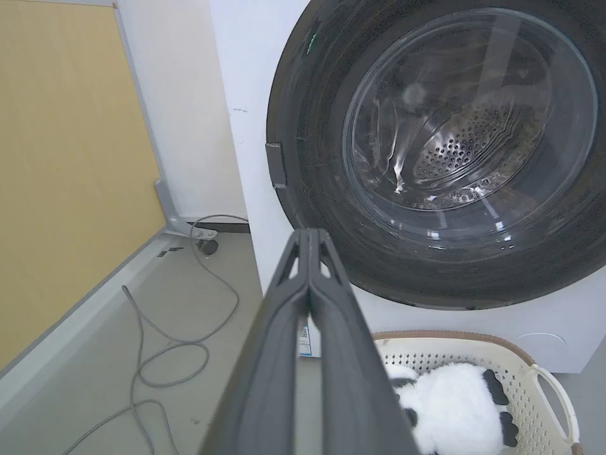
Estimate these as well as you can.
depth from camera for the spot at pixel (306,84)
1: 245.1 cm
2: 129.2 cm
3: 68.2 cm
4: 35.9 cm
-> 4
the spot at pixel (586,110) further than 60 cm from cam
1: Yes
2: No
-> 2
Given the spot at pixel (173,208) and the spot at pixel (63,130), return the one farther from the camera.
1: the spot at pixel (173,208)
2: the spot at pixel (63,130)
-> 1
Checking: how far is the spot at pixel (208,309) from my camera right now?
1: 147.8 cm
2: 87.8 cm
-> 2
